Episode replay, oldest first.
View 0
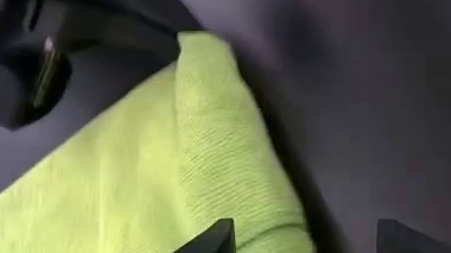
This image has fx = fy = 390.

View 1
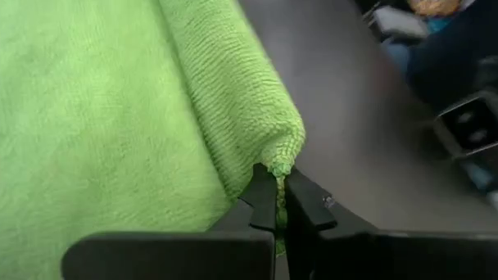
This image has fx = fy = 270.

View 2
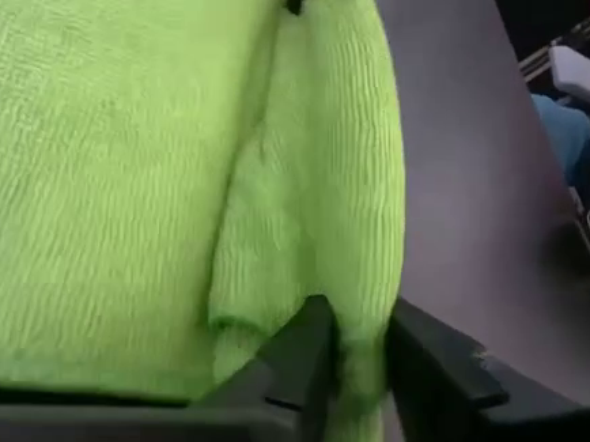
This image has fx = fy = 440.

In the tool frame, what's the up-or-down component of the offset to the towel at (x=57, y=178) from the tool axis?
Up by 0.037 m
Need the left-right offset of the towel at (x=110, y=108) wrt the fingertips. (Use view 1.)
Left by 0.072 m
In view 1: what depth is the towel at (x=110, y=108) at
About 0.115 m
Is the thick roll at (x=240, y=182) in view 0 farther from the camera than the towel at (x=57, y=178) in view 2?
Yes
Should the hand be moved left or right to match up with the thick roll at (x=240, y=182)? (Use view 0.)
Left
